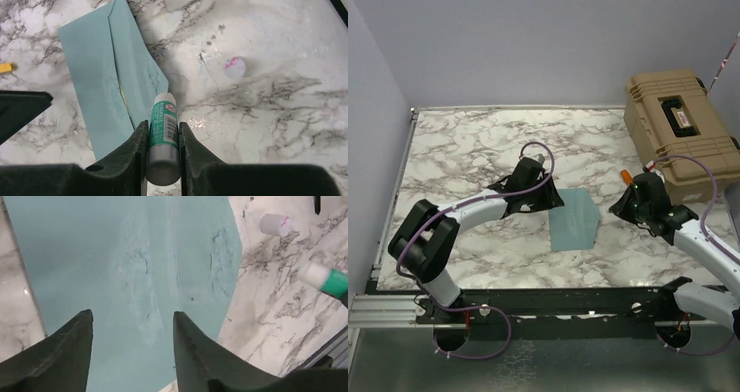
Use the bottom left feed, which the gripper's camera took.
**Quick one: lateral offset from the jaws to the envelope at [88, 228]? Roughly is fine.**
left by 1 inch

**Right or left: which way to slide the gripper toward the green glue stick at [330, 278]?**
right

**how far left-right is the small white cap at [276, 224] relative to the hand
Roughly is fine.**
right by 5 inches

**Along the approach axis only, how far from the fingertips to the small white cap at [276, 224]? Roughly is fine.**
about 6 inches

